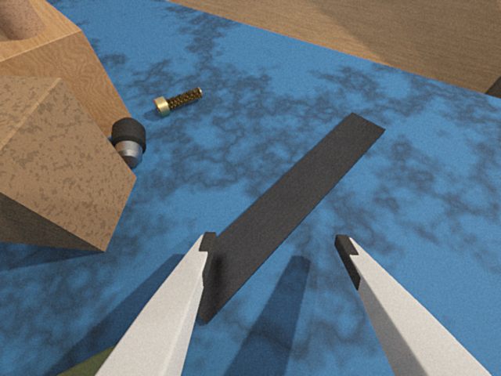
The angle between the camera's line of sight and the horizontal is 58°.
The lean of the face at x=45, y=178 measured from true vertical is 0°.
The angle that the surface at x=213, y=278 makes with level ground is 0°.
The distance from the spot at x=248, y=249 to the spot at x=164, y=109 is 13.9 cm.
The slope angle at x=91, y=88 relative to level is 90°.
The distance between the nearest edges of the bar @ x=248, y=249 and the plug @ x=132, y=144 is 8.3 cm.
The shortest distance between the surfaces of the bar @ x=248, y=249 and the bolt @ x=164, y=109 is 10.8 cm.
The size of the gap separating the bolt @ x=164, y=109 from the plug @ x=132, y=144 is 2.0 cm.
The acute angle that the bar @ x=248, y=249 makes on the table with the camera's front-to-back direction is 47°.
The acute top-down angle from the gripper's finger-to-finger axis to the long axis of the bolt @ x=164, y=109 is 33°.
